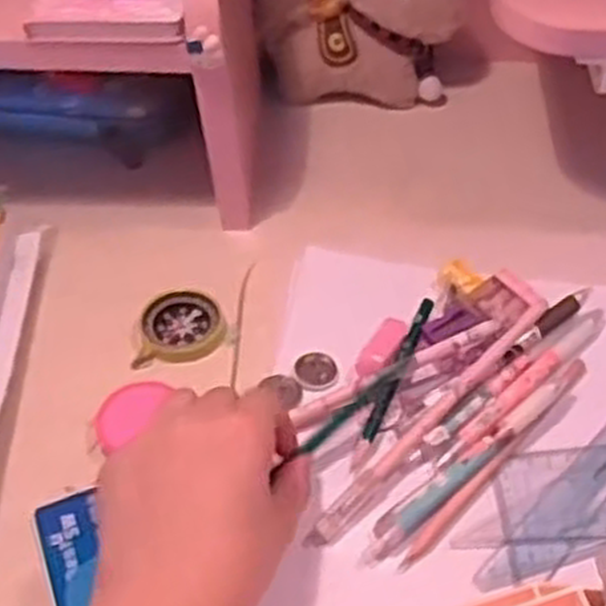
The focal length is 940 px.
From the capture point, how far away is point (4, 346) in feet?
1.685

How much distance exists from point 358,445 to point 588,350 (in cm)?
14.1

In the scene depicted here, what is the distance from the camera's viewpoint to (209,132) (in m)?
0.528

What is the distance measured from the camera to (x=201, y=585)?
13.69 inches

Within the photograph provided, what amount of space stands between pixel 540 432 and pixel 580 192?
7.90 inches

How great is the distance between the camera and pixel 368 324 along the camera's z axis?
0.519 meters

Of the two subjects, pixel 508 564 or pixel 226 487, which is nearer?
pixel 226 487

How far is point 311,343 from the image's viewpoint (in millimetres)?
517

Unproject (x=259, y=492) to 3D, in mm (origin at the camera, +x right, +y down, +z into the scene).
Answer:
(-16, 76, 383)

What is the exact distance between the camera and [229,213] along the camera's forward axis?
1.871 ft

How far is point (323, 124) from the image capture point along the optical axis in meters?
0.637

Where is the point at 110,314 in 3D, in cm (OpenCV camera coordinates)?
(-10.5, 0.7, 55.4)

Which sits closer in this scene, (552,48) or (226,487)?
(226,487)

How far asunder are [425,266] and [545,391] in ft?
0.363

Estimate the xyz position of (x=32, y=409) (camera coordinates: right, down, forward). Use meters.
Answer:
(-0.136, 0.056, 0.511)

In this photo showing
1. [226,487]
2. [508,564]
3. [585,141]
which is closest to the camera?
[226,487]

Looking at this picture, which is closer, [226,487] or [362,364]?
[226,487]

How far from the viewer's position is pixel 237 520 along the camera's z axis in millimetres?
367

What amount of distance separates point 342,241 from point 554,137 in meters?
0.183

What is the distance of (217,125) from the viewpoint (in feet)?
1.722

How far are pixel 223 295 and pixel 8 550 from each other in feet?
0.576

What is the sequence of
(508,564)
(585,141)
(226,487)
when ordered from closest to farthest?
1. (226,487)
2. (508,564)
3. (585,141)

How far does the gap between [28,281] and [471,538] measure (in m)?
0.279
